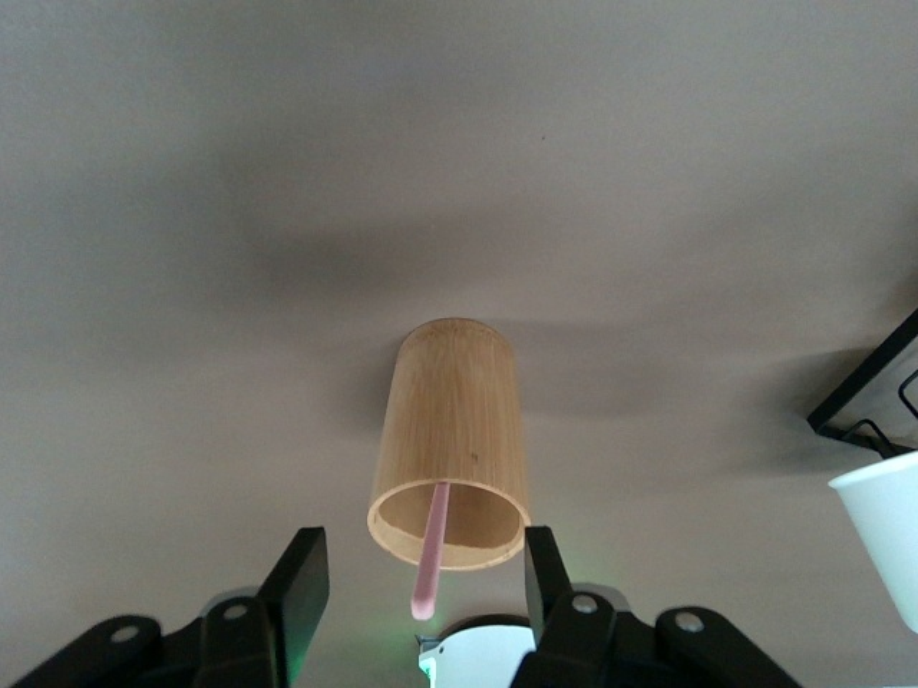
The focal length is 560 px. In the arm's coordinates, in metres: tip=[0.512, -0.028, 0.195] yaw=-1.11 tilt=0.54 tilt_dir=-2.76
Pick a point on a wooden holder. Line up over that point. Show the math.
Wooden holder: pixel (453, 426)
Where the gripper would land: (455, 241)
Offset right in the image ≈ 0.002 m
Offset up in the image ≈ -0.056 m
Image right, in the arm's axes = (cos(yaw), sin(yaw)) = (cos(-1.11), sin(-1.11)) = (0.445, -0.896)
Image up, in the arm's axes = (-sin(yaw), cos(yaw)) = (0.896, 0.445)
Move = offset right * image right + offset up * image up = 0.002 * (0.445, -0.896) + (-0.056) * (0.896, 0.445) = (-0.049, -0.027) m
New position = tip + move = (0.512, -0.028) + (-0.049, -0.027) = (0.463, -0.055) m
Length of the move = sqrt((-0.049)^2 + (-0.027)^2) = 0.056 m
Already lined up (within 0.02 m)? 0.056 >= 0.02, so no
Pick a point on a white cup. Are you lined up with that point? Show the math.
White cup: pixel (878, 493)
Where the gripper would land: (455, 241)
Offset right in the image ≈ 0.230 m
Offset up in the image ≈ -0.096 m
Image right, in the arm's axes = (cos(yaw), sin(yaw)) = (cos(-1.11), sin(-1.11)) = (0.445, -0.896)
Image up, in the arm's axes = (-sin(yaw), cos(yaw)) = (0.896, 0.445)
Move = offset right * image right + offset up * image up = 0.230 * (0.445, -0.896) + (-0.096) * (0.896, 0.445) = (0.016, -0.249) m
New position = tip + move = (0.512, -0.028) + (0.016, -0.249) = (0.528, -0.277) m
Length of the move = sqrt(0.016^2 + (-0.249)^2) = 0.250 m
Lined up (within 0.02 m)? 0.250 >= 0.02, so no
